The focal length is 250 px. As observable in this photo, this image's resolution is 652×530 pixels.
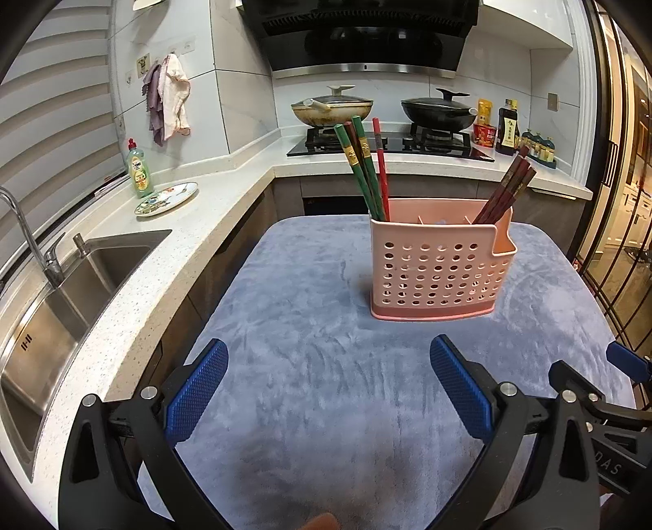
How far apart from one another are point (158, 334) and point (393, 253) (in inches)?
12.63

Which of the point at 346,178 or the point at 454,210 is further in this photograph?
the point at 346,178

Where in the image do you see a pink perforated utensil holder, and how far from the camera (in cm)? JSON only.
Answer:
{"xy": [440, 265], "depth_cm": 25.7}

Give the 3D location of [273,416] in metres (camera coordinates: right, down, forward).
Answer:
(-0.057, 0.164, 0.230)

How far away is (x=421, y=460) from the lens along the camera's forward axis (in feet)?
0.575

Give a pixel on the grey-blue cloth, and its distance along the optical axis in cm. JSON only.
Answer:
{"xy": [326, 367], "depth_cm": 27.7}

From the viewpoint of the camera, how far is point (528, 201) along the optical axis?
688 millimetres

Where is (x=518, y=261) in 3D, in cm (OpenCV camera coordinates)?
(36.4, -0.5, 37.5)

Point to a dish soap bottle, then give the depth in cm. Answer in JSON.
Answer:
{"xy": [139, 169], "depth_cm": 64.5}

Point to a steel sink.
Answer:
[61, 310]

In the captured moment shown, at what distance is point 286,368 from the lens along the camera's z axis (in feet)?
0.917

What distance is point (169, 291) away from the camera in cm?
31.0

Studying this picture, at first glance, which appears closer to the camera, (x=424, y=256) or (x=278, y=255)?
(x=424, y=256)

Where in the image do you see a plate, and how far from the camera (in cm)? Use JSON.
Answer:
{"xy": [167, 199], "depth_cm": 59.0}

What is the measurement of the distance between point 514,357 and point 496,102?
1389 mm

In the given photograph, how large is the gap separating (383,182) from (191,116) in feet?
2.439

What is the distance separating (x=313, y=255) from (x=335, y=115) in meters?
0.598

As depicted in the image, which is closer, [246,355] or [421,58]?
[246,355]

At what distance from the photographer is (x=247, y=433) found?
0.214 metres

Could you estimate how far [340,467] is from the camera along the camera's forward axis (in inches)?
7.15

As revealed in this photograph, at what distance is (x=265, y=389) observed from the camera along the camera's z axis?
259mm

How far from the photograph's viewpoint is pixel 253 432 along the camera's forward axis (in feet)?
0.707
